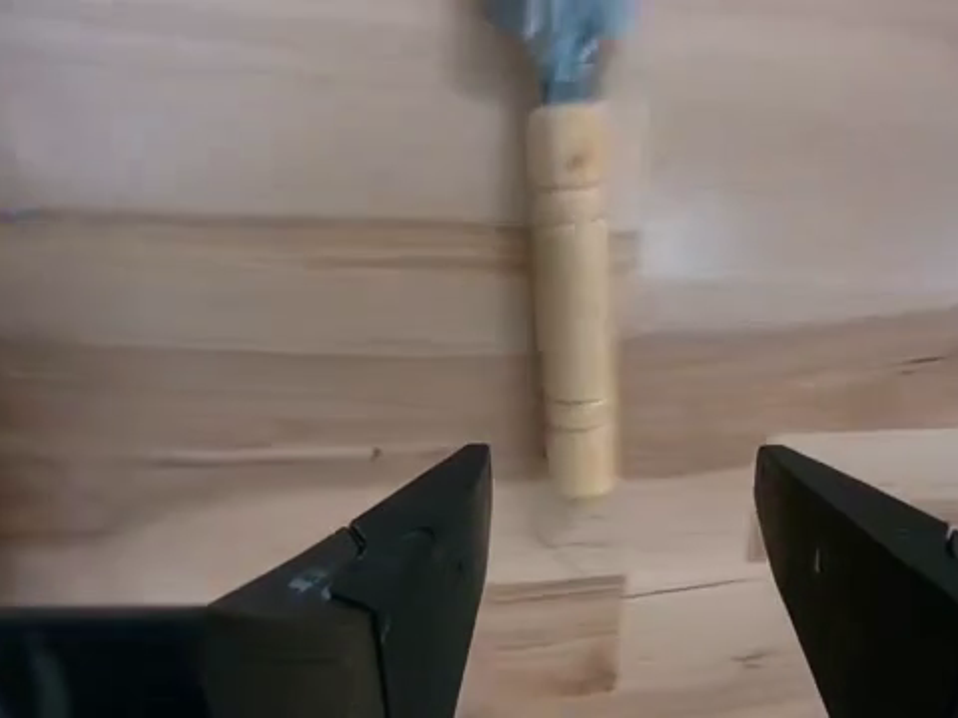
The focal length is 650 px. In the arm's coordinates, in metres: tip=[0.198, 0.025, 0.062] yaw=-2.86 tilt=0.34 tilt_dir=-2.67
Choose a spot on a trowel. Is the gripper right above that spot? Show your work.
Trowel: at (573, 300)
Spot straight below the gripper: (517, 370)
Error right in the picture: about 0.011 m
Error up in the picture: about 0.021 m
Picture right, in the arm's axes = (cos(yaw), sin(yaw)) = (cos(-2.86), sin(-2.86)) = (-0.961, -0.278)
Picture up, in the arm's axes = (-sin(yaw), cos(yaw)) = (0.278, -0.961)
Move = error right * picture right + error up * picture up = 0.011 * (-0.961, -0.278) + 0.021 * (0.278, -0.961) = (-0.005, -0.023) m
Target = tip + move = (0.198, 0.025) + (-0.005, -0.023) = (0.193, 0.002) m
Length of the move = sqrt((-0.005)^2 + (-0.023)^2) = 0.024 m
Lined up (within 0.02 m)? 0.024 >= 0.02, so no
